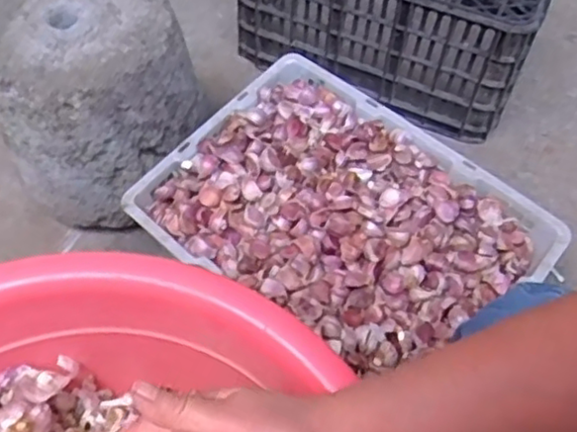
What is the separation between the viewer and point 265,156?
875mm

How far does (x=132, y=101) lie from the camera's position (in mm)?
811

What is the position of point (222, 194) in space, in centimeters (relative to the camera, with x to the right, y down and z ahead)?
(-8.6, -3.0, 85.7)

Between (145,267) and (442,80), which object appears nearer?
(145,267)

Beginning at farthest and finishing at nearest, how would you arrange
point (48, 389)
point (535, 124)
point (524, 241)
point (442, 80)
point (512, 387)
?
point (535, 124)
point (442, 80)
point (524, 241)
point (48, 389)
point (512, 387)

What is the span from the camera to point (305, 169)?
0.88m

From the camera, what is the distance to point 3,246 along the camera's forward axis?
3.308ft

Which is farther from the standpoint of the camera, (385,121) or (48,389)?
(385,121)

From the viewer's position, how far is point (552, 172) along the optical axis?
1096 mm

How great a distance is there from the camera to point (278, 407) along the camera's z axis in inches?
15.40

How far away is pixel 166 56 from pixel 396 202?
350mm

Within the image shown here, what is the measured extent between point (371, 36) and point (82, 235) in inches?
21.20

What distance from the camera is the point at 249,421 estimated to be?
38.2 cm

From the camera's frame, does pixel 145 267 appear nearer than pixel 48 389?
Yes

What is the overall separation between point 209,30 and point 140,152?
17.61 inches

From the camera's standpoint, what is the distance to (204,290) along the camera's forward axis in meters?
0.51

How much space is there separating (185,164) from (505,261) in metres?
0.43

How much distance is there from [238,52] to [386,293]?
1.906 feet

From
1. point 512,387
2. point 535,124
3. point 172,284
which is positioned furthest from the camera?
point 535,124

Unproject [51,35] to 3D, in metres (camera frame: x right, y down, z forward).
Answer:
(-0.294, -0.225, 0.801)

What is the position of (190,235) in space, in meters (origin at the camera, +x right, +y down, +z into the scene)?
(-0.124, 0.023, 0.839)

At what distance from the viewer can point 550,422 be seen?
0.39 meters

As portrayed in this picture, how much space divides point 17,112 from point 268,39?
0.47 metres
